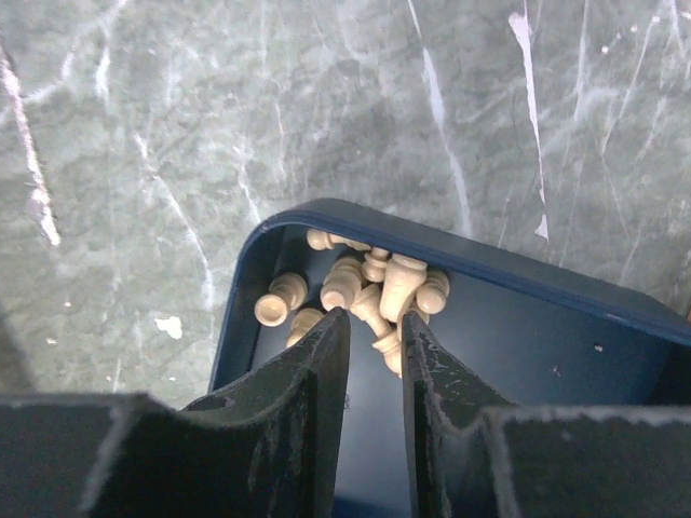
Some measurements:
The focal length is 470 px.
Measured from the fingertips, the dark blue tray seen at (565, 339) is 106 millimetres away.
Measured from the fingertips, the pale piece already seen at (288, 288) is 62 millimetres away.
